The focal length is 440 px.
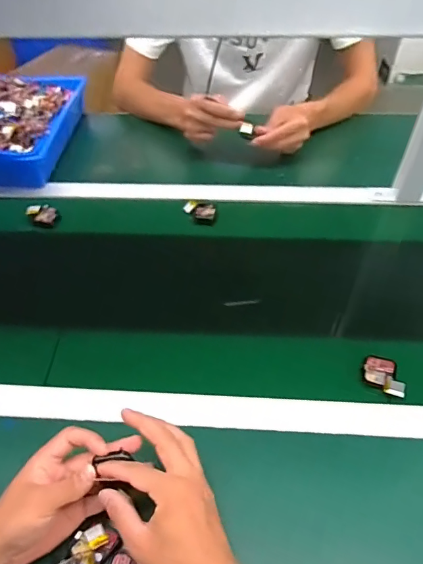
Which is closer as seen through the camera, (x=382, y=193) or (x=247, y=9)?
(x=247, y=9)

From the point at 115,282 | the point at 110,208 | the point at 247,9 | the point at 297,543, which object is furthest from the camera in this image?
the point at 115,282

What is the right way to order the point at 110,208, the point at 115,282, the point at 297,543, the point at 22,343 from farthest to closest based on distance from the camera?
1. the point at 115,282
2. the point at 110,208
3. the point at 22,343
4. the point at 297,543

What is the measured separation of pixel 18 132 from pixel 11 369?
0.42 metres

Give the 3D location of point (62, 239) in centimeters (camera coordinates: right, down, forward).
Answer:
(-37.0, -10.2, 109.2)

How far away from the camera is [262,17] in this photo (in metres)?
0.25

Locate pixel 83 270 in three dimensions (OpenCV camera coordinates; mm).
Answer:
(-340, -26, 1167)

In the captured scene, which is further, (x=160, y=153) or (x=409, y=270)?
(x=160, y=153)

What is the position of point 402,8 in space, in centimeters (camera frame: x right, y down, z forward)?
(9.2, -13.1, 24.4)

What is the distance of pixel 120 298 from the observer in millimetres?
1241

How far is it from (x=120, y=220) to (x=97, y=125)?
37.8cm

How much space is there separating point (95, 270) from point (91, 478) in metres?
0.87

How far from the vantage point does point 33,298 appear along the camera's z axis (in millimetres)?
1095

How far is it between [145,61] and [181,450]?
863 millimetres

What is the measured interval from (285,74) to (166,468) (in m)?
0.91

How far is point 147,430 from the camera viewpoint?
14.61 inches

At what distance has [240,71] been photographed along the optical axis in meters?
1.02

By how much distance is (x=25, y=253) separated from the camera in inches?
41.71

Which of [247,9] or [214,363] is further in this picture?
[214,363]

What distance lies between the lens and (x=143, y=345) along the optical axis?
558 millimetres

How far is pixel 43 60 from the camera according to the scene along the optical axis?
233.1 cm

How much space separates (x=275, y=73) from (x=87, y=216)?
555mm

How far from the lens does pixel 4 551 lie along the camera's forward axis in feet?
1.08
